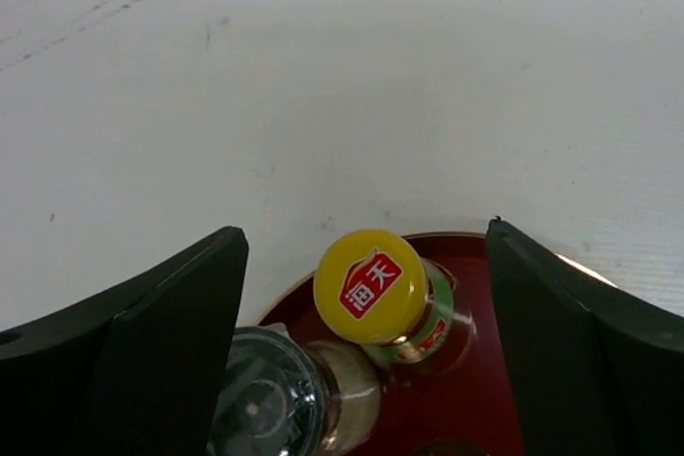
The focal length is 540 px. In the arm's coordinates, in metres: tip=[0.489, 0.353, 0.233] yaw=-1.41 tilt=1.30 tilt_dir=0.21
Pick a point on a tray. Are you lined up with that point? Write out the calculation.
Tray: pixel (448, 428)
Going straight down, the gripper lands at: (370, 244)
Gap right in the picture: about 0.004 m
Gap up in the picture: about -0.054 m
Picture right, in the arm's axes = (cos(yaw), sin(yaw)) = (cos(-1.41), sin(-1.41)) = (0.160, -0.987)
Picture up, in the arm's axes = (-sin(yaw), cos(yaw)) = (0.987, 0.160)
Move = gap right * picture right + gap up * picture up = 0.004 * (0.160, -0.987) + (-0.054) * (0.987, 0.160) = (-0.053, -0.013) m
New position = tip + move = (0.489, 0.353) + (-0.053, -0.013) = (0.436, 0.340) m
Distance to move = sqrt((-0.053)^2 + (-0.013)^2) = 0.055 m
Lined up (within 0.02 m)? 0.055 >= 0.02, so no
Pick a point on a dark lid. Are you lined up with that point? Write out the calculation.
Dark lid: pixel (269, 414)
Going straight down, the gripper lands at: (370, 244)
Gap right in the picture: about -0.051 m
Gap up in the picture: about -0.045 m
Picture right, in the arm's axes = (cos(yaw), sin(yaw)) = (cos(-1.41), sin(-1.41)) = (0.160, -0.987)
Picture up, in the arm's axes = (-sin(yaw), cos(yaw)) = (0.987, 0.160)
Move = gap right * picture right + gap up * picture up = -0.051 * (0.160, -0.987) + (-0.045) * (0.987, 0.160) = (-0.053, 0.043) m
New position = tip + move = (0.489, 0.353) + (-0.053, 0.043) = (0.436, 0.396) m
Distance to move = sqrt((-0.053)^2 + 0.043^2) = 0.068 m
Lined up (within 0.02 m)? 0.068 >= 0.02, so no
